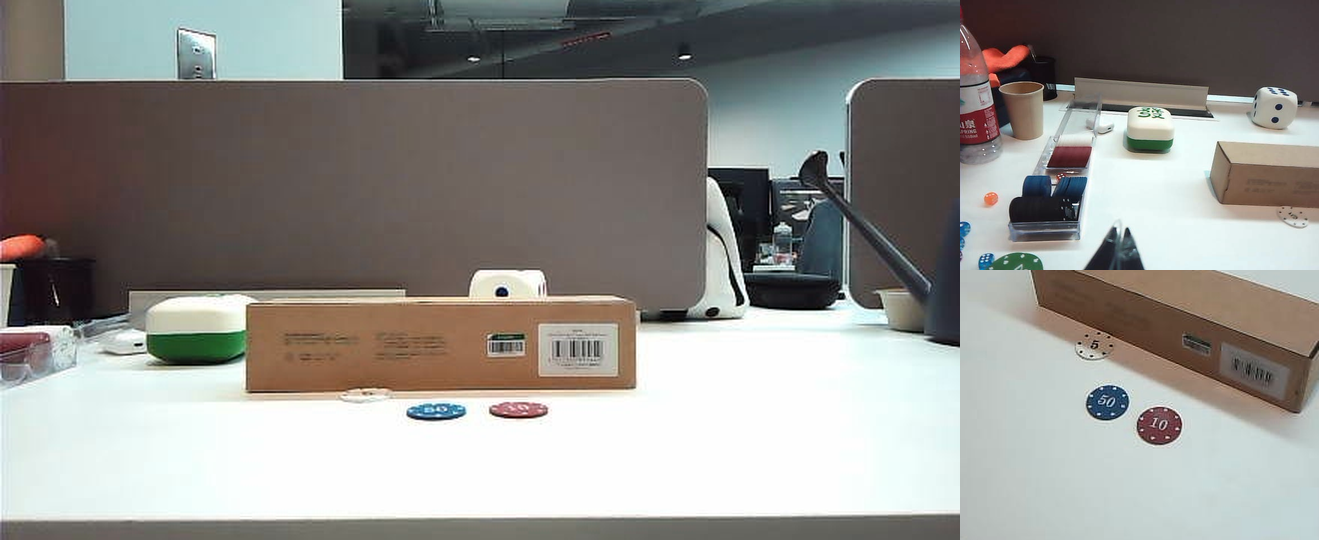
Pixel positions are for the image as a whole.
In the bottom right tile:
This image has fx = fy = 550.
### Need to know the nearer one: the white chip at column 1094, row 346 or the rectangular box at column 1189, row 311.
It looks like the rectangular box is nearer.

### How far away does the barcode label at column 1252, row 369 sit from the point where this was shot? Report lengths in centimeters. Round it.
47 cm from the camera.

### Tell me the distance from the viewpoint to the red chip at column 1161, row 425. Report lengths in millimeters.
The camera is 477 mm from the red chip at column 1161, row 425.

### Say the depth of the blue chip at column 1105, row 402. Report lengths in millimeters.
The depth is 497 mm.

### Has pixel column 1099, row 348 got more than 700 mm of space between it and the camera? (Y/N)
N

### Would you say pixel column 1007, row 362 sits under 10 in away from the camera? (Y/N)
N

